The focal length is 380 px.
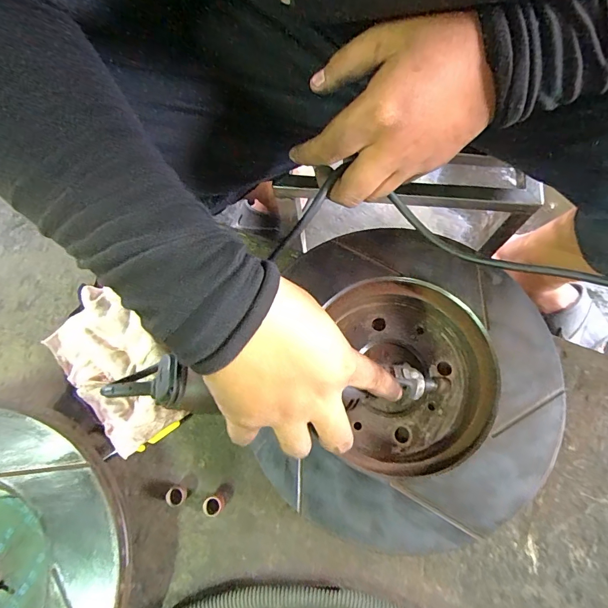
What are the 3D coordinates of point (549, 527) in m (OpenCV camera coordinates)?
(0.198, 0.181, 0.301)

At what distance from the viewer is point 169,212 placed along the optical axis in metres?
0.18

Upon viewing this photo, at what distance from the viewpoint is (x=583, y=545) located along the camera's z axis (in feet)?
0.97

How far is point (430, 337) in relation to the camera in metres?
0.35

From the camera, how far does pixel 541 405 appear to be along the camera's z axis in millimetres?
289

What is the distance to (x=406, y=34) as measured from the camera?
203 millimetres

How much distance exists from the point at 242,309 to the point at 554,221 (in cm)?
43.4

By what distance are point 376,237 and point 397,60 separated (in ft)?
0.52

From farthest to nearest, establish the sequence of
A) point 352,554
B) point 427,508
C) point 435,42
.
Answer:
point 352,554
point 427,508
point 435,42

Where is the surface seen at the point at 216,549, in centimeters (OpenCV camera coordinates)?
(-7.1, 20.1, 31.0)

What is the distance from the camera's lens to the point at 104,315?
13.80 inches

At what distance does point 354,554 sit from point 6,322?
0.39 metres

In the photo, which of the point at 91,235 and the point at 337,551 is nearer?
the point at 91,235

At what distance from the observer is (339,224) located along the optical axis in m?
0.66

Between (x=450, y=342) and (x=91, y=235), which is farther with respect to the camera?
(x=450, y=342)

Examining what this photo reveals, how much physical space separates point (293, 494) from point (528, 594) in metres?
0.20

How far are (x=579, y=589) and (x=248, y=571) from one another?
25.9cm

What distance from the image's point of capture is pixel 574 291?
1.693ft

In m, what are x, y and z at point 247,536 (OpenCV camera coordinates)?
(-0.047, 0.191, 0.312)

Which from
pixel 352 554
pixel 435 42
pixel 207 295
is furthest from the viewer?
pixel 352 554

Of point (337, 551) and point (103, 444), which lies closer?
point (337, 551)

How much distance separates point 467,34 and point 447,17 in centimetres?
1.3

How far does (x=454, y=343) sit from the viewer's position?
342 mm
